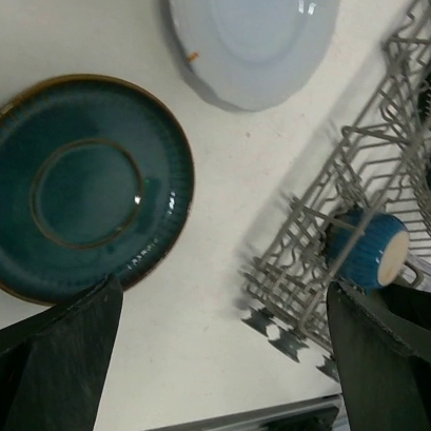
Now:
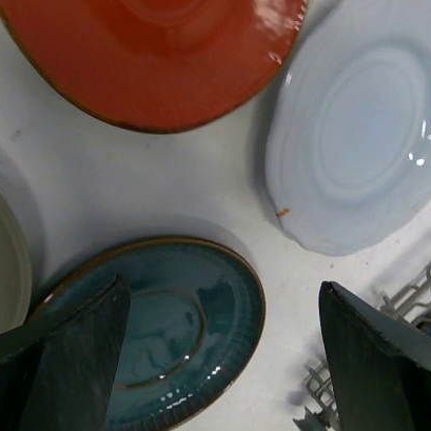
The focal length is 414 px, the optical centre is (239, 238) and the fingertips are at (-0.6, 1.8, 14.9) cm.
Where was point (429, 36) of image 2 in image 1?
out of view
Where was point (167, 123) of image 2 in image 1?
out of view
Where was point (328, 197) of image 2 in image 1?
[232, 53]
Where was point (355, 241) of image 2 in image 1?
[264, 98]
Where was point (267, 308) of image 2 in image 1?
[195, 170]
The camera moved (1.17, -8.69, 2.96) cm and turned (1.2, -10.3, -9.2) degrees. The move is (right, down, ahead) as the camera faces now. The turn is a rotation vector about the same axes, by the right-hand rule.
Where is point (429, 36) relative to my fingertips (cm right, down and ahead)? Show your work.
Same point in image 1: out of view, so can't triangulate
Depth ≈ 20.9 cm
Right of the camera ≈ 9.7 cm
Down from the camera ≈ -10.4 cm
Offset = (right, down, depth) - fingertips = (9.7, -10.4, 20.9) - (-0.6, 1.8, 14.9) = (10.3, -12.2, 6.0) cm
Would closing now pinch that exact spot? no
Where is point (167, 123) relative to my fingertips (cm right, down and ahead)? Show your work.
Same point in image 1: out of view, so can't triangulate
Depth ≈ 16.1 cm
Right of the camera = (x - centre x) * depth / focal length = (167 - 239) * 16.1 / 414 = -2.8 cm
Down from the camera = (y - centre y) * depth / focal length = (123 - 238) * 16.1 / 414 = -4.5 cm
Offset = (right, down, depth) - fingertips = (-2.8, -4.5, 16.1) - (-0.6, 1.8, 14.9) = (-2.2, -6.3, 1.2) cm
Would closing now pinch that exact spot? no
